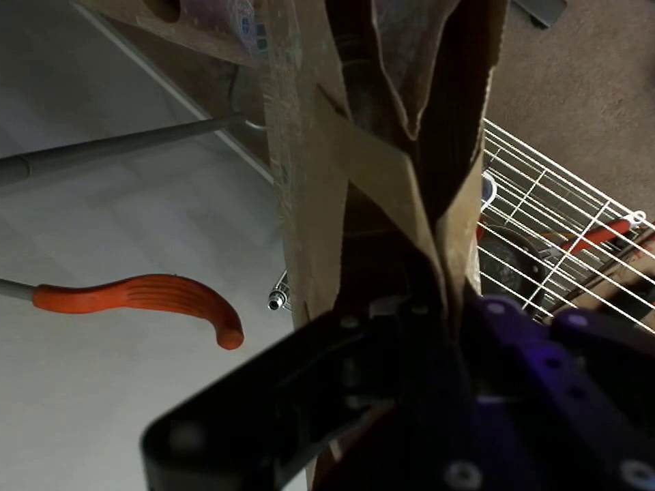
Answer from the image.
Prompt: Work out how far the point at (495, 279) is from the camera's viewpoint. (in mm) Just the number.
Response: 1012

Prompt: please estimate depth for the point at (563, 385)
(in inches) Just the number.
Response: 3.6

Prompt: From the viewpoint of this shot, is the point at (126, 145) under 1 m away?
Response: Yep

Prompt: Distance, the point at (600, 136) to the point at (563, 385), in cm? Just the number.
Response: 177.4

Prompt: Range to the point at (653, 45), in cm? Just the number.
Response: 149.3

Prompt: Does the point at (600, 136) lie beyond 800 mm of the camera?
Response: Yep

